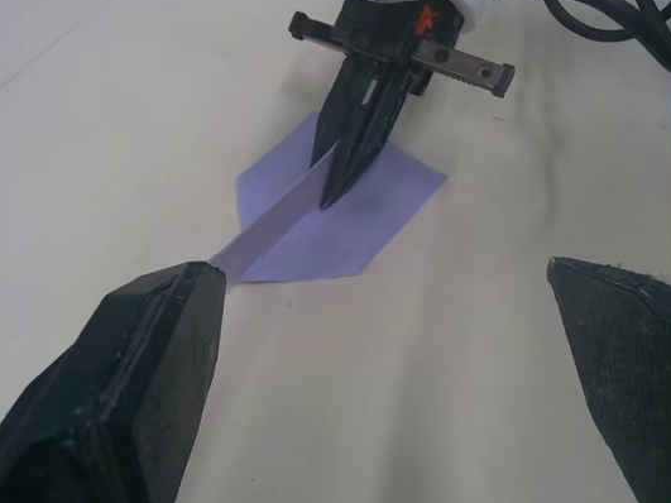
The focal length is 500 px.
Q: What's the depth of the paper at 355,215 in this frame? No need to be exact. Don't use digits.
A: Two hundred thirty-nine millimetres.
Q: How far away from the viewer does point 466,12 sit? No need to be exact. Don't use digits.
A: Two hundred millimetres.
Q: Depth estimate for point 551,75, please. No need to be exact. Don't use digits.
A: Two hundred ninety-six millimetres.
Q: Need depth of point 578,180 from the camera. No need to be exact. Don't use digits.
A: Two hundred fifty-two millimetres.
